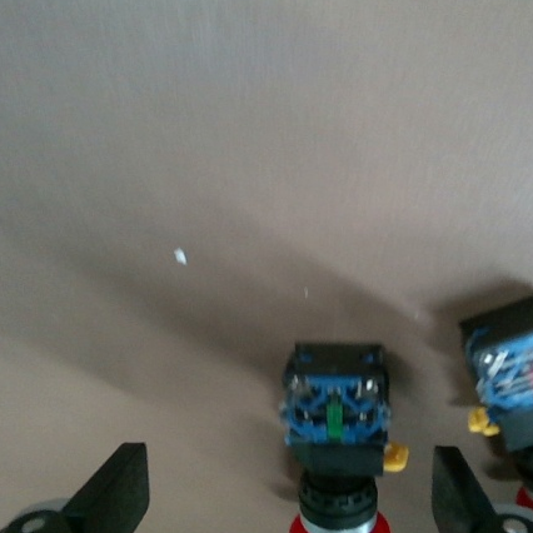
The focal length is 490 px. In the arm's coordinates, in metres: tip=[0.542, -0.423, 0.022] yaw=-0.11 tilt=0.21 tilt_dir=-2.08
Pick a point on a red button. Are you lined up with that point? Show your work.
Red button: at (339, 469)
Spot straight below the gripper: (292, 469)
Offset right in the image ≈ 0.016 m
Offset up in the image ≈ 0.002 m
Image right, in the arm's axes = (cos(yaw), sin(yaw)) = (cos(-0.11), sin(-0.11)) = (0.994, -0.110)
Image up, in the arm's axes = (-sin(yaw), cos(yaw)) = (0.110, 0.994)
Move = offset right · image right + offset up · image up = 0.016 · (0.994, -0.110) + 0.002 · (0.110, 0.994) = (0.016, 0.000) m
Target = tip + move = (0.542, -0.423) + (0.016, 0.000) = (0.558, -0.423) m
Distance to move = √(0.016² + 0.000²) = 0.016 m
Lined up (within 0.02 m)? 0.016 < 0.02, so yes
